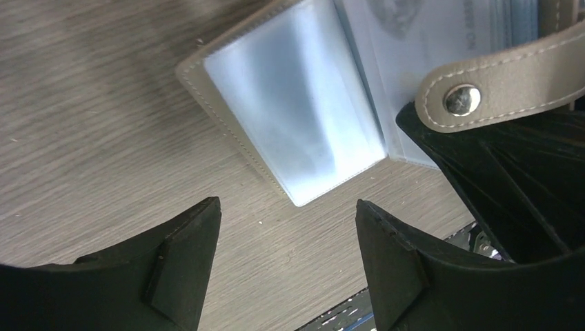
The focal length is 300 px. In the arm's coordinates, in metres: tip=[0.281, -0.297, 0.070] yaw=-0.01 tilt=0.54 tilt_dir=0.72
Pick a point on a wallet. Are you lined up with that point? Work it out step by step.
Wallet: pixel (291, 82)
Where the gripper would land: (253, 156)
Gap right in the picture ≈ 0.007 m
Gap up in the picture ≈ 0.056 m
Picture right, in the arm's axes = (cos(yaw), sin(yaw)) = (cos(-0.01), sin(-0.01)) = (1.000, -0.010)
Picture up, in the arm's axes = (-sin(yaw), cos(yaw)) = (0.010, 1.000)
Move = gap right × picture right + gap up × picture up = 0.007 × (1.000, -0.010) + 0.056 × (0.010, 1.000) = (0.008, 0.056) m
Goal = tip + move = (0.281, -0.297) + (0.008, 0.056) = (0.289, -0.241) m
Length of the move = √(0.008² + 0.056²) = 0.057 m
Lined up (within 0.02 m)? 0.057 ≥ 0.02, so no
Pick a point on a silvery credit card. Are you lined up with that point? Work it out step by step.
Silvery credit card: pixel (413, 36)
Where the gripper would land: (253, 156)
Gap right in the picture ≈ 0.042 m
Gap up in the picture ≈ 0.077 m
Picture right, in the arm's axes = (cos(yaw), sin(yaw)) = (cos(-0.01), sin(-0.01)) = (1.000, -0.010)
Picture up, in the arm's axes = (-sin(yaw), cos(yaw)) = (0.010, 1.000)
Move = gap right × picture right + gap up × picture up = 0.042 × (1.000, -0.010) + 0.077 × (0.010, 1.000) = (0.043, 0.077) m
Goal = tip + move = (0.281, -0.297) + (0.043, 0.077) = (0.324, -0.220) m
Length of the move = √(0.043² + 0.077²) = 0.088 m
Lined up (within 0.02 m)? 0.088 ≥ 0.02, so no
